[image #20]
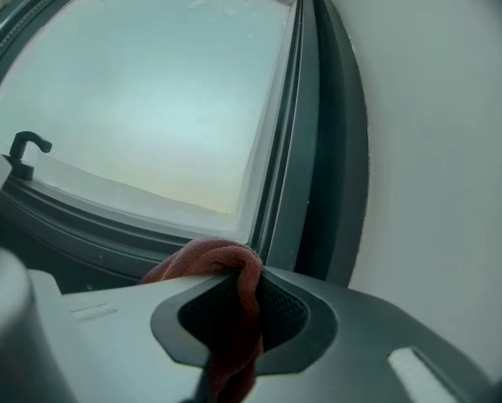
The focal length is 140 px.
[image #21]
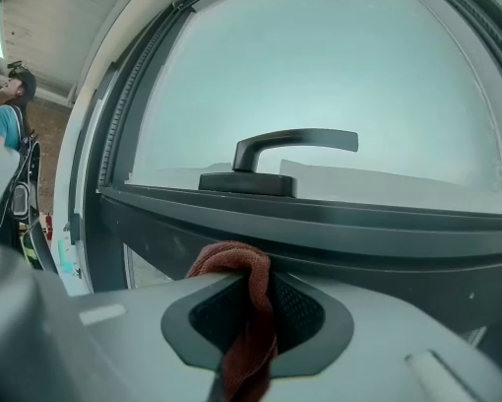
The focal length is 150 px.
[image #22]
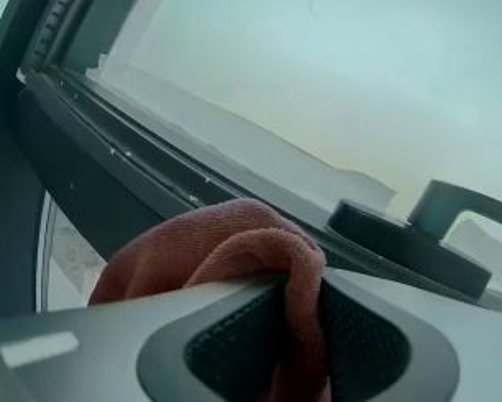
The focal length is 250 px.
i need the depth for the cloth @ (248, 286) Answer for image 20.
Maybe 3.6 inches.

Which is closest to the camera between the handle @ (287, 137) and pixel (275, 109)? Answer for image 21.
Going with the handle @ (287, 137).

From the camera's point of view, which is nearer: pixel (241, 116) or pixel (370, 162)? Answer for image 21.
Pixel (370, 162) is nearer the lens.

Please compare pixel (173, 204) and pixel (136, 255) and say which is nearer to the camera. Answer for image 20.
Pixel (136, 255) is closest.

